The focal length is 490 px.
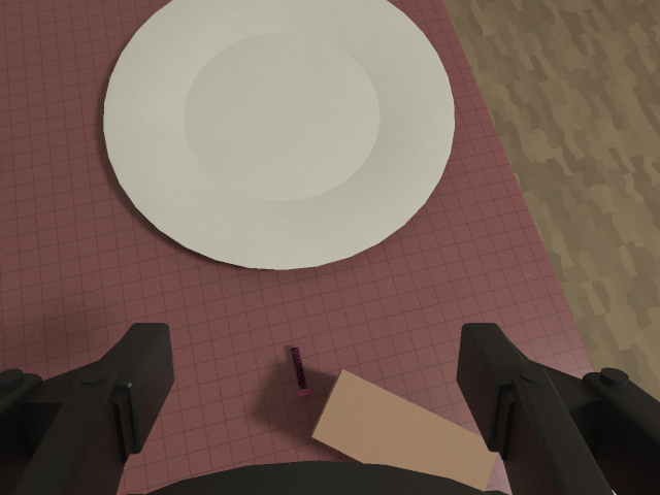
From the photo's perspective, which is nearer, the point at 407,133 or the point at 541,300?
the point at 541,300

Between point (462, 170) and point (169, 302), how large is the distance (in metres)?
0.24

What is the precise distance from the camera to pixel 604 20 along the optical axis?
158.2 cm

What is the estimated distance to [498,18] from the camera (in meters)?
1.57

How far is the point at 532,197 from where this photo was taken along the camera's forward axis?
4.487 feet

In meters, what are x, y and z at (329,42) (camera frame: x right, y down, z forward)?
(0.000, -0.173, 0.417)

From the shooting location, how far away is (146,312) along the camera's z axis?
34.1 cm

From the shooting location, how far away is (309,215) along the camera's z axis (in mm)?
361

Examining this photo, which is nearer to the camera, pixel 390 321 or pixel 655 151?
pixel 390 321

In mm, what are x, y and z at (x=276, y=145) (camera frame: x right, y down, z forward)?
(-41, -79, 383)

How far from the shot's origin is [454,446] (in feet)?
0.89

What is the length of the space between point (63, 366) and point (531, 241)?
0.34 meters

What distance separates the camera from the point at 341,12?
0.42m

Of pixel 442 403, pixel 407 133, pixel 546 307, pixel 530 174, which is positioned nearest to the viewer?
pixel 442 403

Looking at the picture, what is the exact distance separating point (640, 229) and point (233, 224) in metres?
1.36

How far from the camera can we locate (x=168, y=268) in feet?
1.16

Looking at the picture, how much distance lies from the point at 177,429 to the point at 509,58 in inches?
60.37

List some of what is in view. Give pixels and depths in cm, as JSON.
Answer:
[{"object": "plate", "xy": [278, 127], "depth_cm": 38.8}, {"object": "block", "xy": [399, 433], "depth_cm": 27.1}, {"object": "bolt", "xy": [300, 374], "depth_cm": 32.4}]
